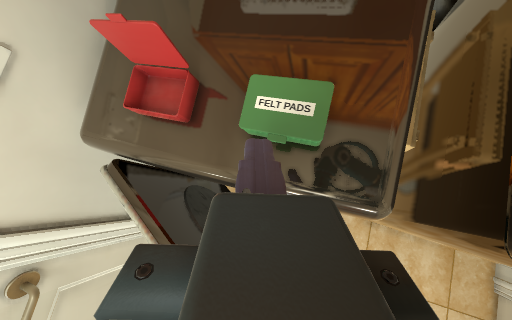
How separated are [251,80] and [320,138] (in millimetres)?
145

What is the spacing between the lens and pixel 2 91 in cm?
39.7

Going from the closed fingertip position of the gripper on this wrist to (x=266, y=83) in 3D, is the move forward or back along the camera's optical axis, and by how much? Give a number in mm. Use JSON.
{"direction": "forward", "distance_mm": 148}

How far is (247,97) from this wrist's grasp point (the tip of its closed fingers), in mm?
179

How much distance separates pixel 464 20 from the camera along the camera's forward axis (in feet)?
1.820

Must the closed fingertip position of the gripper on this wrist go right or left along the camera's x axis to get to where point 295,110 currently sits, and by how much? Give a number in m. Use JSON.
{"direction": "right", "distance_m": 0.057}

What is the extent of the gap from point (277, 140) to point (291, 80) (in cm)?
9.5

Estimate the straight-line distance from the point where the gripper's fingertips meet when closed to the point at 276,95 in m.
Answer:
0.171

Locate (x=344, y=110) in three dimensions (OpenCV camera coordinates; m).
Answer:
(0.145, -0.081, 0.328)

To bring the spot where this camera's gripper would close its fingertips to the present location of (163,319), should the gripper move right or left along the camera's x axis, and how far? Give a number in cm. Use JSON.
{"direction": "left", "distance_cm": 2.3}

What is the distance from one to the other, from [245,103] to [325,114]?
124mm

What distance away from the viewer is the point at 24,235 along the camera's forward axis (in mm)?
461

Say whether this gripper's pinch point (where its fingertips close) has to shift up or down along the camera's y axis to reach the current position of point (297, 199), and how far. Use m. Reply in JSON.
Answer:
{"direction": "down", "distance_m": 0.020}

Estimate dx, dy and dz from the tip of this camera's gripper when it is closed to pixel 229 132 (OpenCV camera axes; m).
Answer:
(-0.051, -0.041, 0.206)

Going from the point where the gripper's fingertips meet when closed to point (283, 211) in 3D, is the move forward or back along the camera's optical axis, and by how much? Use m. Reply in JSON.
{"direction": "back", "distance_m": 0.123}

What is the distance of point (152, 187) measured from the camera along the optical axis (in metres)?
0.524

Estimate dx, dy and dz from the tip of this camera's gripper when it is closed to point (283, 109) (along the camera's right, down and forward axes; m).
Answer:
(0.040, -0.067, 0.136)

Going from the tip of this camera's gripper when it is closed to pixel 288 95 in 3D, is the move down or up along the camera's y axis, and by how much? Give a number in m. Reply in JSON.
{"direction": "up", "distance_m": 0.088}

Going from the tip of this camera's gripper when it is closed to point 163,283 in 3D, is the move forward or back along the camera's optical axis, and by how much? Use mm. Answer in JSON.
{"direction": "back", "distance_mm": 117}

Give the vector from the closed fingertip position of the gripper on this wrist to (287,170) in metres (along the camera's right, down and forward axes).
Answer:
(0.052, 0.028, 0.172)
